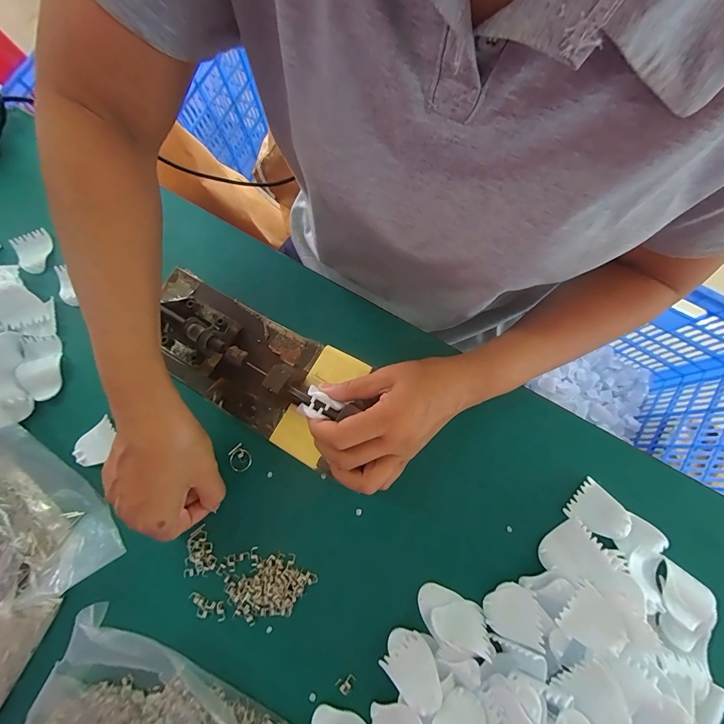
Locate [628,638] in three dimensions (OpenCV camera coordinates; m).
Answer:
(0.193, 0.200, 0.252)

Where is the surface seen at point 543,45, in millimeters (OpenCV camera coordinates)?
(70, -122, 134)

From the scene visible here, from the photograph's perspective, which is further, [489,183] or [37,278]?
[37,278]

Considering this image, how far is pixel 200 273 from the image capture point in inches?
14.61

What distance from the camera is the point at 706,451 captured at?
0.72 meters

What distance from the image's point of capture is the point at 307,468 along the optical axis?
32.8cm

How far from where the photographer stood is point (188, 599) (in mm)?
305

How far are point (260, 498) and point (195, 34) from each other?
351mm

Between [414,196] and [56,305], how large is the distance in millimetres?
384

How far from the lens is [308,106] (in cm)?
20.5

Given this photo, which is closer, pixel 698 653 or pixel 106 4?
pixel 106 4

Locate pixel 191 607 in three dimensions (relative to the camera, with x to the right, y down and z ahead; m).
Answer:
(-0.149, 0.215, 0.303)

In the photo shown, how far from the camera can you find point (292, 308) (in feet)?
1.26

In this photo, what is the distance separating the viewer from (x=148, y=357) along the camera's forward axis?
9.66 inches

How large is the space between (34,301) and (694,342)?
119.1 cm

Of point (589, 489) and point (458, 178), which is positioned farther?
point (589, 489)

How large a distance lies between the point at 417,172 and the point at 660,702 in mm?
389

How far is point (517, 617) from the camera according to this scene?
275 millimetres

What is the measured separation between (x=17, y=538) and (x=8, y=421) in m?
0.11

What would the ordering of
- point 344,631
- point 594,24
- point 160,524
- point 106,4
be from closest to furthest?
point 594,24
point 106,4
point 160,524
point 344,631

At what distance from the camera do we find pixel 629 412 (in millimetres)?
941

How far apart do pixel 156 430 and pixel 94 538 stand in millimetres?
155

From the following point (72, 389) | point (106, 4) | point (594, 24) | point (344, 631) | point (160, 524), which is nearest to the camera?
point (594, 24)
